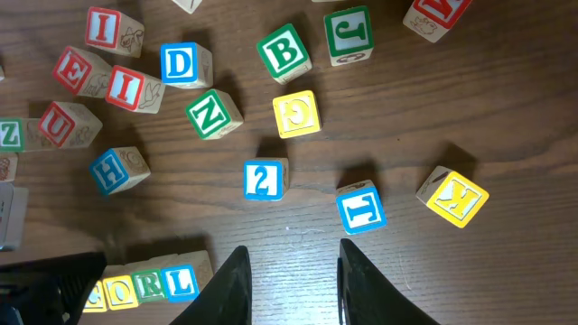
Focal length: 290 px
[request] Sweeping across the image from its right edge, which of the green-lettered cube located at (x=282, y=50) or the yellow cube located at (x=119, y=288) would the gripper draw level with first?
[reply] The green-lettered cube
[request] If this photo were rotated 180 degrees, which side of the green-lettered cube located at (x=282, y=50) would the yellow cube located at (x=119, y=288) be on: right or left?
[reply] Right
